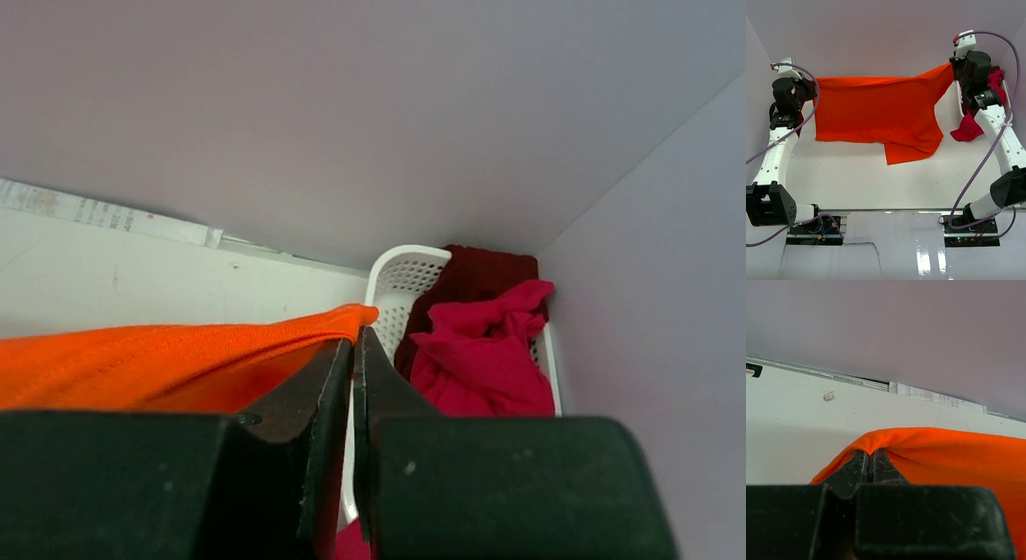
Q1. Please tell me the depth of the surface at (x=491, y=478) as seen from the camera. Give it in metres.
A1. Depth: 0.030m.

Q2. Please tell me the depth of the surface at (x=568, y=148) as seen from the camera. Give it in metres.
A2. Depth: 0.470m.

Q3. Please tell me the depth of the dark red t-shirt at (x=484, y=275) as seen from the camera. Give it in metres.
A3. Depth: 0.570m.

Q4. Please tell me the depth of the crimson-magenta t-shirt at (x=484, y=350) as seen from the camera. Give it in metres.
A4. Depth: 0.483m.

